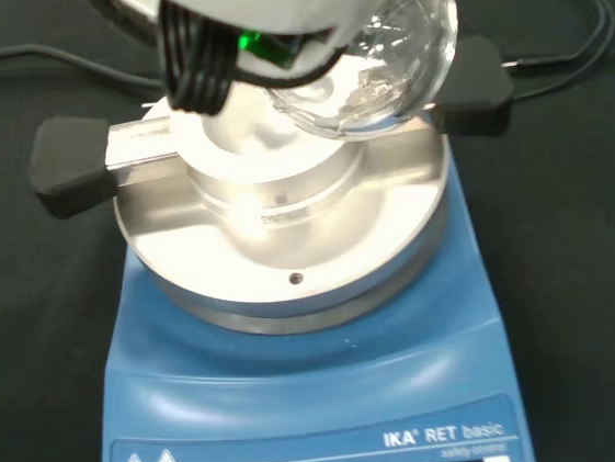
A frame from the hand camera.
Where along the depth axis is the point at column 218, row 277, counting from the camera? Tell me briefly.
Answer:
Close to 251 mm.
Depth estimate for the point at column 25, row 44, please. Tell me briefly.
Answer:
Maybe 491 mm.
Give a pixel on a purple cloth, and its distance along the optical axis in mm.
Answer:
I don't see a purple cloth.
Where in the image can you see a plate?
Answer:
column 285, row 214
